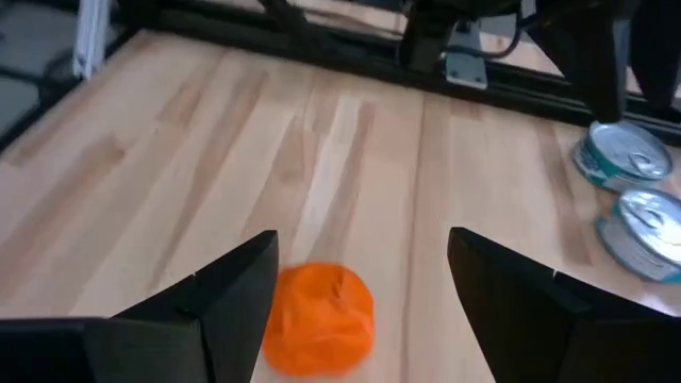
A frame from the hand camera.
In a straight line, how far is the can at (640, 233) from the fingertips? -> 12.3 in
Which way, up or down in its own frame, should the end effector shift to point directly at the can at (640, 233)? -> down
